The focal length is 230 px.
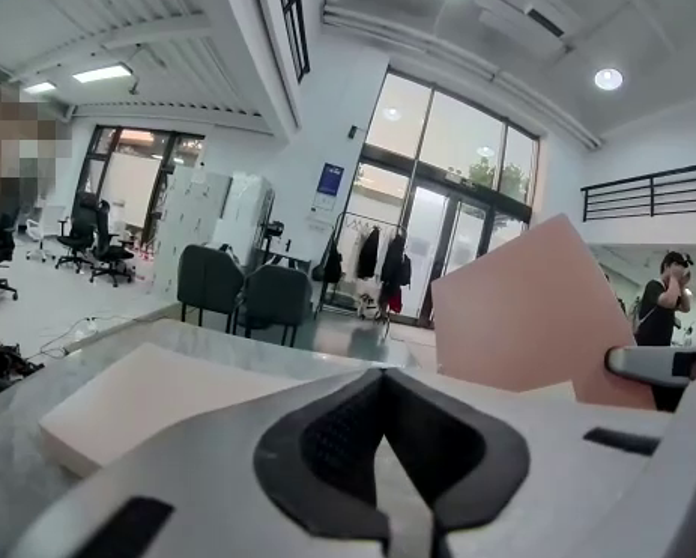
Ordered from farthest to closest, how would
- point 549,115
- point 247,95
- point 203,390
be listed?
point 549,115
point 247,95
point 203,390

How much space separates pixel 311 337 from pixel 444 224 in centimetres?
277.2

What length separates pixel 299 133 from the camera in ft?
9.840

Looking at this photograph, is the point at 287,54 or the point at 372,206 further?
the point at 372,206

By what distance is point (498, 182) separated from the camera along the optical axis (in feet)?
11.345

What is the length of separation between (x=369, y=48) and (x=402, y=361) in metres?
4.910

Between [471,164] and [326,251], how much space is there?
303.1cm

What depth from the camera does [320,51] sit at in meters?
2.751

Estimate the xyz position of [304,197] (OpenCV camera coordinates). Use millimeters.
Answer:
(-644, -1156, 3133)

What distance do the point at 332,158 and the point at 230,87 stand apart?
67.13 inches

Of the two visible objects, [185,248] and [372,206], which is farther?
[372,206]

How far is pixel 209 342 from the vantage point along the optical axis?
1.724ft

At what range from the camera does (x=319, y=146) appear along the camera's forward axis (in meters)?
3.049

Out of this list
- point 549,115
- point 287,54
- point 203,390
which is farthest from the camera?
point 549,115

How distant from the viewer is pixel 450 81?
2.972 metres

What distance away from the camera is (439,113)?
3260 mm

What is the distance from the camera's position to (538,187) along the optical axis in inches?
131.18

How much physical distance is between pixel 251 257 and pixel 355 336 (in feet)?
5.431

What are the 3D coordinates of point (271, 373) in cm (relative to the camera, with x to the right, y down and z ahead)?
(-17.0, 20.9, 48.3)

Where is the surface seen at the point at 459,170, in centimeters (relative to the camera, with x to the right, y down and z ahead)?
(194.2, -190.9, 342.2)

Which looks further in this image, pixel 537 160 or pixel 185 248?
pixel 537 160

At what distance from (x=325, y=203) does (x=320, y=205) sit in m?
0.068

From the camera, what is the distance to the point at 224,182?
2.685 meters
